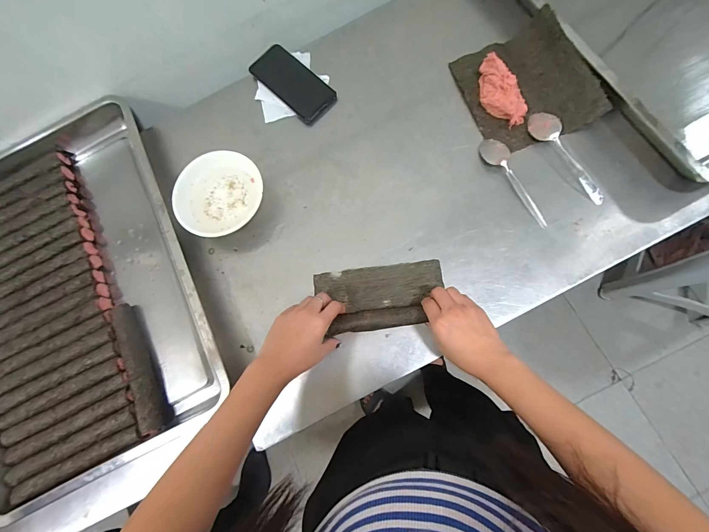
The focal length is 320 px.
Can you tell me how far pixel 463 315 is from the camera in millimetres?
391

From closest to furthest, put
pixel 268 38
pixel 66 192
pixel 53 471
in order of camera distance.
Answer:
pixel 53 471 < pixel 66 192 < pixel 268 38

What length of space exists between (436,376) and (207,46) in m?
1.04

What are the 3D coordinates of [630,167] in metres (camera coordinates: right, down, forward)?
(0.422, -0.151, 0.488)

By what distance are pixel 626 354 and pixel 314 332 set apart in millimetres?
1286

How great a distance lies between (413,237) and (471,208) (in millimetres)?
103

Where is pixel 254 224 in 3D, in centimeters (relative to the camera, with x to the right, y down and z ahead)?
(-16.8, -7.0, 53.6)

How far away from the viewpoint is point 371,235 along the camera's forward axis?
508 millimetres

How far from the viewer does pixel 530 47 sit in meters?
0.52

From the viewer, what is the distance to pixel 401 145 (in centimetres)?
54.0

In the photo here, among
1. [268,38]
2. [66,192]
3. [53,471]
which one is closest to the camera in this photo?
[53,471]

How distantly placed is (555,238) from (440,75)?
339 millimetres

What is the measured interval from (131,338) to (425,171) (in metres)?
0.54

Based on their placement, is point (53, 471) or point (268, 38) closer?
point (53, 471)

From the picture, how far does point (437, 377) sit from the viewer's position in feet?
3.42

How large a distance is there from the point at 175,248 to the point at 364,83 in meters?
0.43

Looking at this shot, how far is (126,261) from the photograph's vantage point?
54.4 cm

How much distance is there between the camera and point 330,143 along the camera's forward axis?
0.55 m

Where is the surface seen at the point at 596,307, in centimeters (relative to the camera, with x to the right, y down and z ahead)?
(87.8, 14.9, 115.8)

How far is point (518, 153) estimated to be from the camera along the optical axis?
0.49 meters

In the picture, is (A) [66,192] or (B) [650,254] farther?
(B) [650,254]

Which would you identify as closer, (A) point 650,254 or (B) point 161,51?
(B) point 161,51

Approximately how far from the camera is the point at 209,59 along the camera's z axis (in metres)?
0.58
